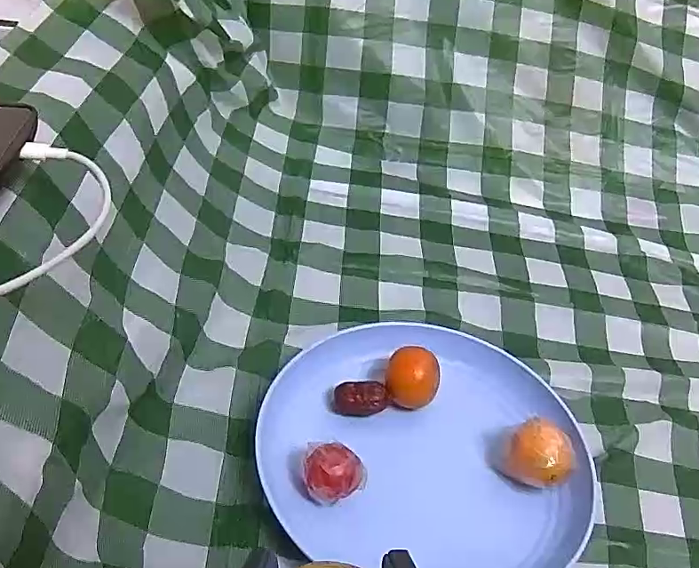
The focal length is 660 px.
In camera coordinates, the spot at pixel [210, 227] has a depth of 461 millimetres.
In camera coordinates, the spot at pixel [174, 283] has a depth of 400 millimetres.
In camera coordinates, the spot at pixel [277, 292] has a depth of 459 millimetres.
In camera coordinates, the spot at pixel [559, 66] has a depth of 607 millimetres.
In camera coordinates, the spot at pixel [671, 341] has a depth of 490 millimetres.
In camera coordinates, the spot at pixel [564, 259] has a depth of 547 millimetres.
